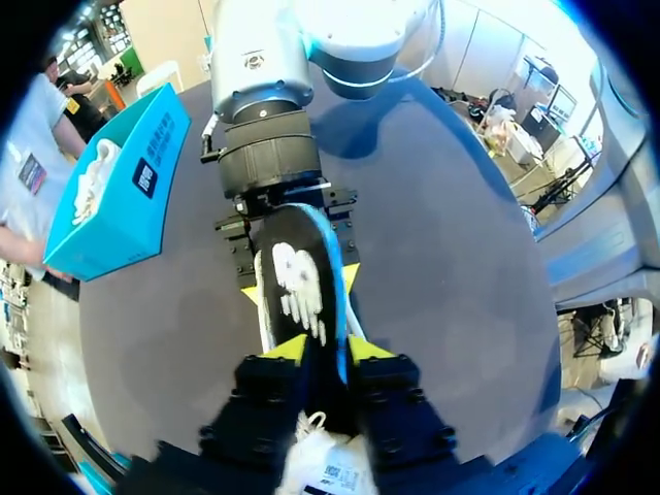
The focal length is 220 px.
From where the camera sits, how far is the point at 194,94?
0.463 m

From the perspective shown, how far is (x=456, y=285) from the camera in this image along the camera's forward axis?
25.0cm

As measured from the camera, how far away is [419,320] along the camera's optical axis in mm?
237

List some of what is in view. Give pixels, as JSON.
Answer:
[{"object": "teal box", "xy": [124, 196]}]

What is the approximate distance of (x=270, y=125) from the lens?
142 mm

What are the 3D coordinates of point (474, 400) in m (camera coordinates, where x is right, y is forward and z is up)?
(0.198, 0.192, -0.200)

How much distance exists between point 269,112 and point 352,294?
0.677 feet

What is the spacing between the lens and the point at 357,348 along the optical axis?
0.320 feet

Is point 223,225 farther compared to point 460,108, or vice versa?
point 460,108

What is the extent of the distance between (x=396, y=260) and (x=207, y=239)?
0.259 m

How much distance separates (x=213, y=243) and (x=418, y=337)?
293 mm

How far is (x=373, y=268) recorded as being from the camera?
261 mm

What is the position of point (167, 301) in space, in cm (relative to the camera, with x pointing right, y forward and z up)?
(-23.1, 24.6, -7.1)

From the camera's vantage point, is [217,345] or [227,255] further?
[227,255]

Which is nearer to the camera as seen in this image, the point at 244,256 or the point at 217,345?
the point at 244,256

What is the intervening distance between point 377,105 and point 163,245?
19.23 inches

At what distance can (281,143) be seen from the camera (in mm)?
109

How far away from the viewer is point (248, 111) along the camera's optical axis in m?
0.142
